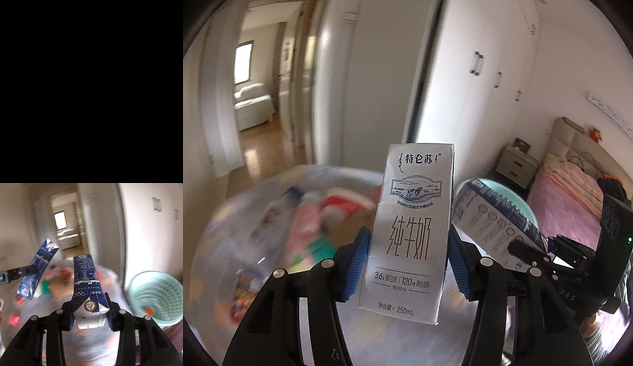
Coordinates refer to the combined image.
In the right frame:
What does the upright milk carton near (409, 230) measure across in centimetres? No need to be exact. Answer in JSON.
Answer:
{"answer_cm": 5}
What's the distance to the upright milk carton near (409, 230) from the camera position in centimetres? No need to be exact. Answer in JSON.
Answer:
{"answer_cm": 11}
